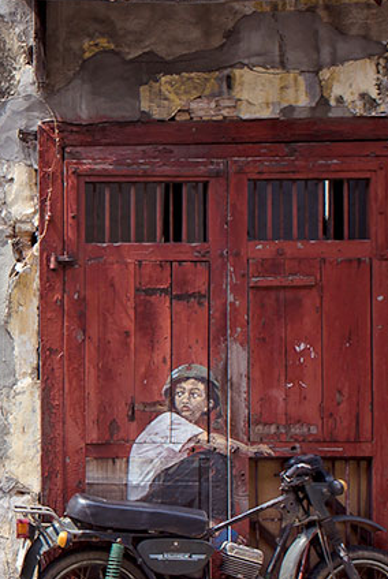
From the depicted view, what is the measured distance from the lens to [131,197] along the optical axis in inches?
245

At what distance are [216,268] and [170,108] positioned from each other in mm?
953

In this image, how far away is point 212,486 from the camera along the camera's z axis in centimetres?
606

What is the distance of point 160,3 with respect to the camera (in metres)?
6.08

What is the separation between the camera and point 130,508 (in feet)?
18.7

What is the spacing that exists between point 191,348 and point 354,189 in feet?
4.28

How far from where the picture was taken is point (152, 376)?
20.1ft

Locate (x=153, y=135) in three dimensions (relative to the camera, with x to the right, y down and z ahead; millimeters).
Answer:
(-228, -871, 6197)

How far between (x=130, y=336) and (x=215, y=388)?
561 mm

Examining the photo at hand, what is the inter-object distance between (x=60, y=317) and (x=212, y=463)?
1.19 meters

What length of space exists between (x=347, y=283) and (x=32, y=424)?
1.95 meters

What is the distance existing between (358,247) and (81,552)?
7.47ft

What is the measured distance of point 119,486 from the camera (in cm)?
608

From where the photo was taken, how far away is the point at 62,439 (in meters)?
6.10

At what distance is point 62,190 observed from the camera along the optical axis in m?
6.21

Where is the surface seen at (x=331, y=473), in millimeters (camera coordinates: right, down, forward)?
(780, 1045, 6112)

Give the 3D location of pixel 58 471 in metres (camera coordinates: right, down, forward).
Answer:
(-0.76, 1.02, 6.07)

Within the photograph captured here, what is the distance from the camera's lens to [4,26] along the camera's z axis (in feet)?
20.8
